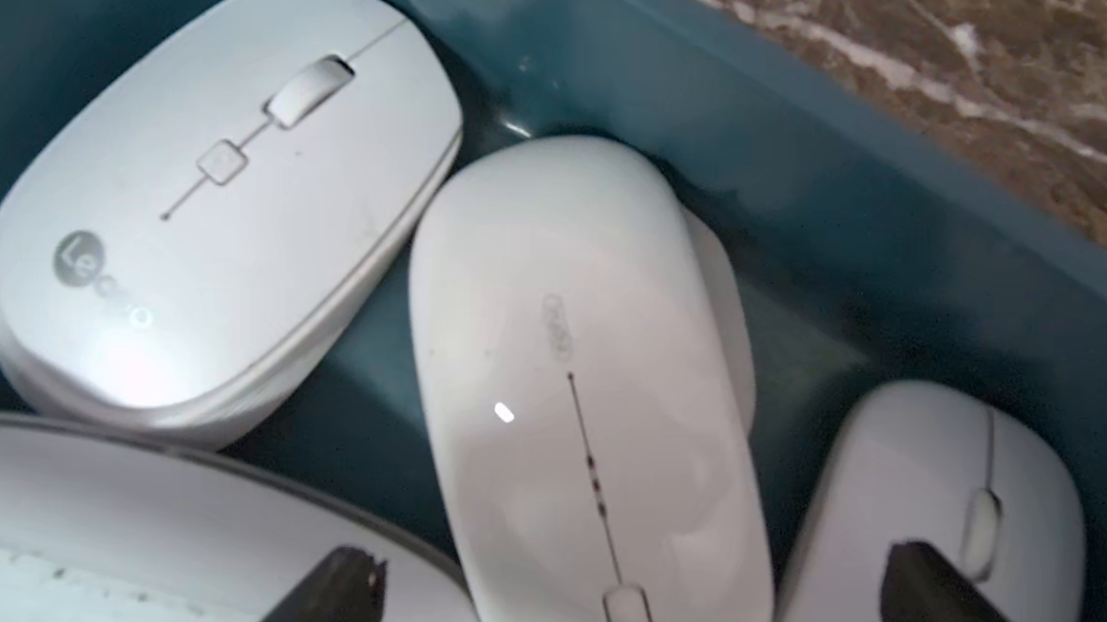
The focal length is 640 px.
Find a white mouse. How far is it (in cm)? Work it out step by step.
Pixel: (567, 335)
Opposite edges: (436, 465), (737, 399)
Size in pixels = sqrt((737 - 436)^2 + (465 - 399)^2) = 308 px
True size: about 5.6 cm
Distance = focal length * true size / size in pixels = 640 * 5.6 / 308 = 11.6 cm
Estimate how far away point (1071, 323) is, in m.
0.098
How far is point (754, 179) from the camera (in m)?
0.115
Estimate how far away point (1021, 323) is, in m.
0.108
